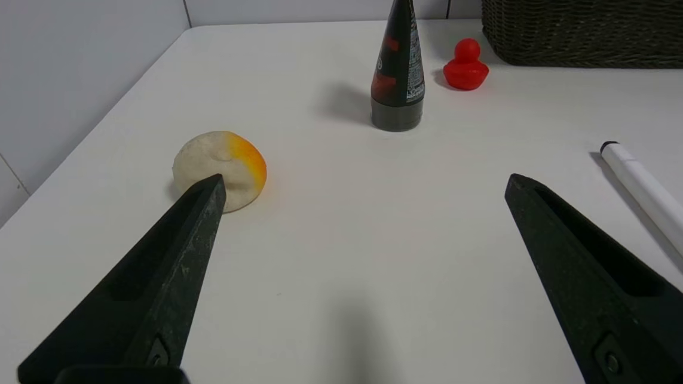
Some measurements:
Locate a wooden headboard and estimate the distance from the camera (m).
Not in view.

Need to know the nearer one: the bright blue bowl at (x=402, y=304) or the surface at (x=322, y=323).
No bright blue bowl visible.

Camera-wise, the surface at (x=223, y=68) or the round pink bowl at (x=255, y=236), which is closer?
Not in view.

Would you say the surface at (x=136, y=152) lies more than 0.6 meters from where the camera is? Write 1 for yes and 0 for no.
0

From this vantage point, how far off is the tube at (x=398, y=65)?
0.317 meters.

